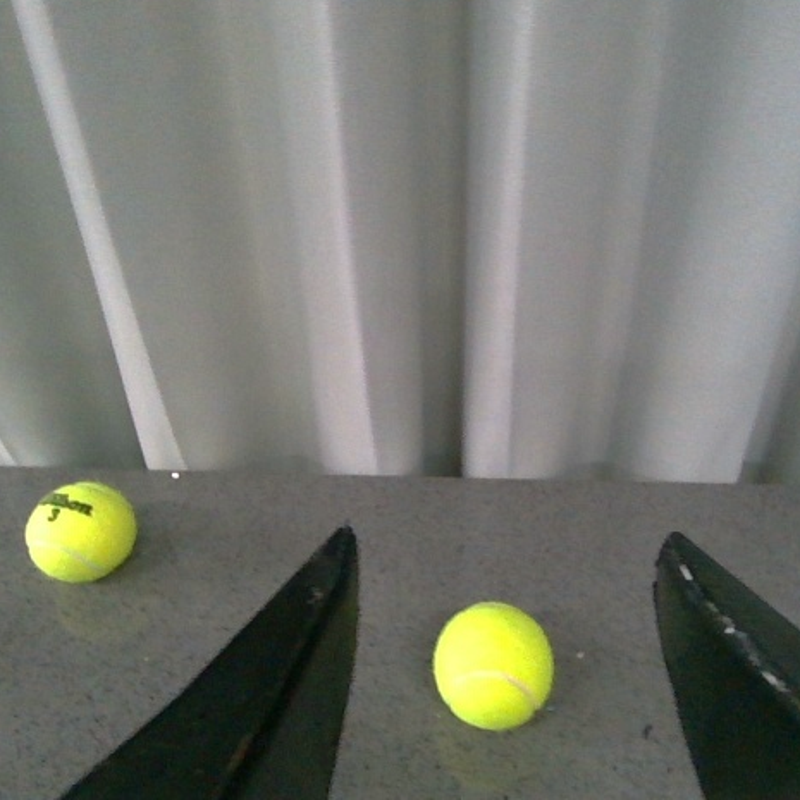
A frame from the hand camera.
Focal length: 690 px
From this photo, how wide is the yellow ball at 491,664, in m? ~0.067 m.
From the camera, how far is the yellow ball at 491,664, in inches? ~14.2 in.
